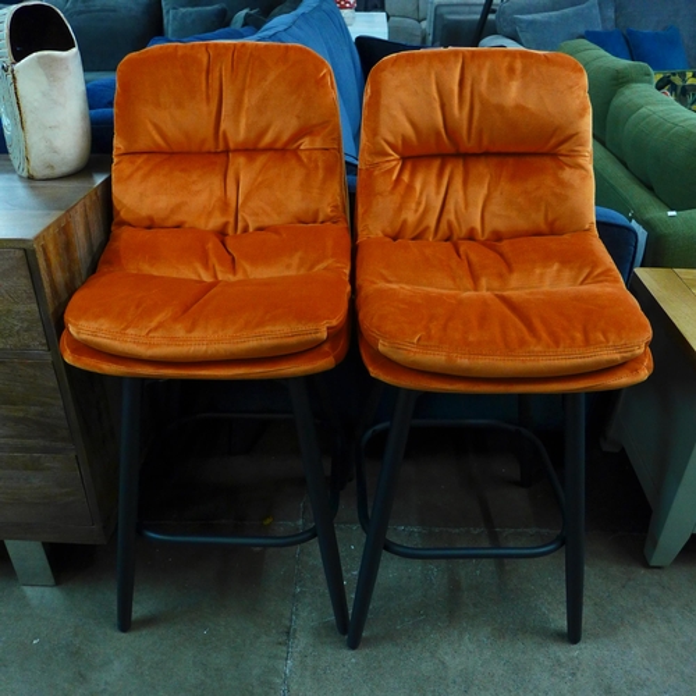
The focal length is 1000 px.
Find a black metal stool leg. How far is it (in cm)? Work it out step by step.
Pixel: (382, 512)
Edges: (351, 646), (407, 390)
Apparent size = sqrt((407 - 351)^2 + (646 - 390)^2) = 262 px
True size: about 42.5 cm
Depth = focal length * true size / apparent size = 1000 * 42.5 / 262 = 162.2 cm
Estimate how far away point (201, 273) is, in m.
1.724
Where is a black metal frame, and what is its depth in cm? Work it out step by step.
Pixel: (231, 539)
Edges: (120, 494), (331, 517)
Apparent size = sqrt((331 - 120)^2 + (517 - 494)^2) = 212 px
True size: about 35.0 cm
Depth = focal length * true size / apparent size = 1000 * 35.0 / 212 = 165.1 cm
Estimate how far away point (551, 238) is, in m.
1.776
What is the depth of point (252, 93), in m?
1.769
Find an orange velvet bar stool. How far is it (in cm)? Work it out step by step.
Pixel: (486, 262)
Edges: (473, 49), (574, 642)
Apparent size = sqrt((574 - 473)^2 + (642 - 49)^2) = 602 px
True size: about 105.7 cm
Depth = focal length * true size / apparent size = 1000 * 105.7 / 602 = 175.6 cm
